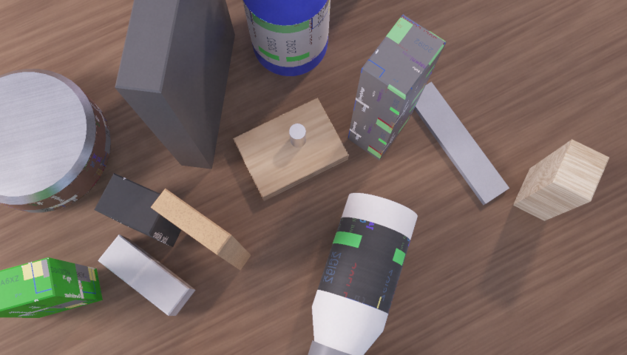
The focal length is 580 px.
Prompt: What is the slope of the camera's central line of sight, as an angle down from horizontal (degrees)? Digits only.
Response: 76

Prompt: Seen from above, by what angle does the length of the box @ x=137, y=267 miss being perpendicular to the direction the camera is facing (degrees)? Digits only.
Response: 36

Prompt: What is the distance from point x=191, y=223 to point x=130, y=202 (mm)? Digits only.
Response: 58

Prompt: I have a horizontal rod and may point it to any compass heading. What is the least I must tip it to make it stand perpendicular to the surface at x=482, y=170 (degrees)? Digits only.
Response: 90

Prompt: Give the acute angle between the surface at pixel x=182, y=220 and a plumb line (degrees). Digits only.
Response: 90

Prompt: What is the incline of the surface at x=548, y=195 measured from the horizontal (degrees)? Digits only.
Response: 90

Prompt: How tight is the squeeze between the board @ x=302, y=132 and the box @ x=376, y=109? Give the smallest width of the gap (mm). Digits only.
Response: 6

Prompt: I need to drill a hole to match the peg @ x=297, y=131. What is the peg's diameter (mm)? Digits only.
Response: 10

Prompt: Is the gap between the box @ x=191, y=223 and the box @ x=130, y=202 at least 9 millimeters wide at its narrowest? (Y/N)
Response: N

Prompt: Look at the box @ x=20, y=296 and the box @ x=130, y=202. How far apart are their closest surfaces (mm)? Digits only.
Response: 31

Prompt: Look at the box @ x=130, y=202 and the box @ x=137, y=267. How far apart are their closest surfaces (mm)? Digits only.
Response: 6

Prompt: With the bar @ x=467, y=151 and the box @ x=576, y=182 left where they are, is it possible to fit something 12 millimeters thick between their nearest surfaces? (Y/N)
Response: N

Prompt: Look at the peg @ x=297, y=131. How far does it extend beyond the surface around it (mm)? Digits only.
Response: 18

